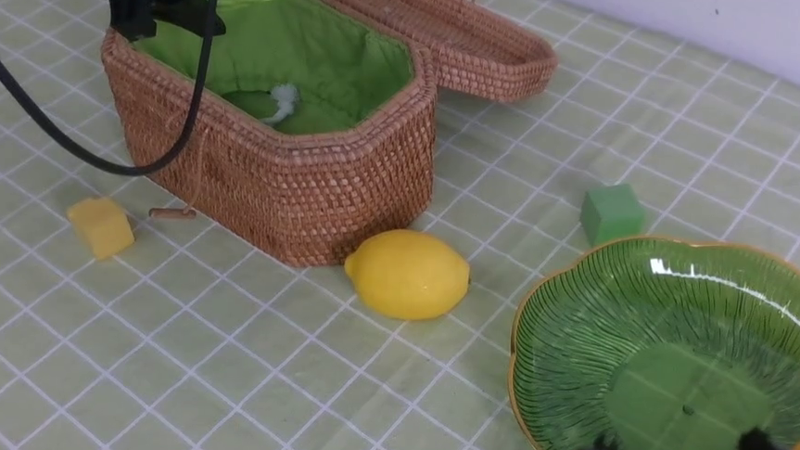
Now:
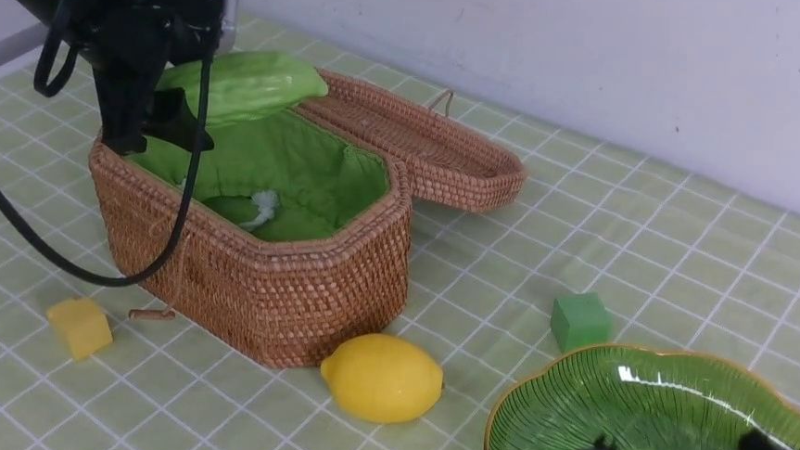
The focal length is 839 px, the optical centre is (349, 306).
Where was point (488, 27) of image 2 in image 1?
out of view
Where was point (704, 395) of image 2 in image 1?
[738, 287]
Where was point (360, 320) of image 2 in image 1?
[384, 216]
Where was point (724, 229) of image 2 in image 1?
[763, 117]
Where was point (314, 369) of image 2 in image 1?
[338, 267]
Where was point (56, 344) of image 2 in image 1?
[77, 245]
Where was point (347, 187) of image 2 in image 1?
[369, 78]
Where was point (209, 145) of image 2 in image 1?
[220, 29]
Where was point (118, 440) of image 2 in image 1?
[144, 338]
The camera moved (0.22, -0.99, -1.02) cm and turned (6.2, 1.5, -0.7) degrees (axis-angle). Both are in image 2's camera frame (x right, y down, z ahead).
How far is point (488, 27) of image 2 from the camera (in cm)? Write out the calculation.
Match in image 1: out of view, so can't triangulate
Depth ≈ 92.3 cm
